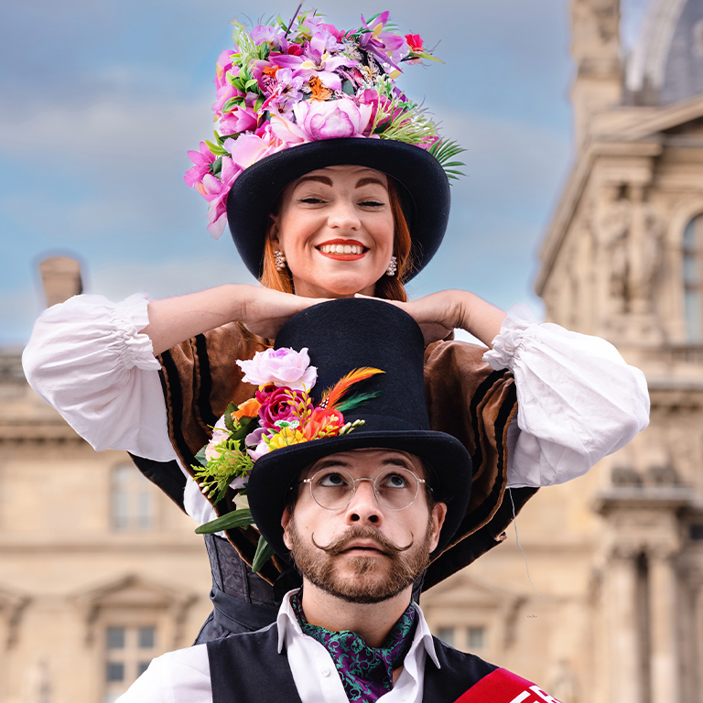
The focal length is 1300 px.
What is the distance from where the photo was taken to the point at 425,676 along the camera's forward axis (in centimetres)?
295

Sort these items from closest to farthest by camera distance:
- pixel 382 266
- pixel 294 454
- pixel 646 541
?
pixel 294 454, pixel 382 266, pixel 646 541

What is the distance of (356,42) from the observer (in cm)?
352

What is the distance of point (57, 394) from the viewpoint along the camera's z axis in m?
2.90

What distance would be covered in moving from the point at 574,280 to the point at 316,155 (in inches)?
894

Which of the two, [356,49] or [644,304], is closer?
[356,49]

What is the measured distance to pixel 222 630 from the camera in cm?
355

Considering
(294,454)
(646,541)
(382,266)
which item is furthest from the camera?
(646,541)

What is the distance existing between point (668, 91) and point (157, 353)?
78.5 ft

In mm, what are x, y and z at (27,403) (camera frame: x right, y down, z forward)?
(-6102, 973, 24500)

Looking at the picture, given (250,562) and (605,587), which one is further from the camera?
(605,587)

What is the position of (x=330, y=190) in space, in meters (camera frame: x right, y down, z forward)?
(-0.05, -0.41, 3.32)

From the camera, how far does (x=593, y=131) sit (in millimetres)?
22938

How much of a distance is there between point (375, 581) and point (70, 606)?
22.0m

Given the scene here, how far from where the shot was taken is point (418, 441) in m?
2.89

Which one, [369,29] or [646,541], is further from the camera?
[646,541]

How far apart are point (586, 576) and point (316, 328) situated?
21338 mm

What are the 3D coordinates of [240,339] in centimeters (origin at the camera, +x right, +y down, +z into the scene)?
(-28, -3, 329)

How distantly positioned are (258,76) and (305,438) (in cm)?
106

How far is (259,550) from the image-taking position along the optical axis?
3193mm

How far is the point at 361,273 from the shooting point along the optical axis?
3340mm

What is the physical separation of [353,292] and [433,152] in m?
0.47

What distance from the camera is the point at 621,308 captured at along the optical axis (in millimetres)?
22672
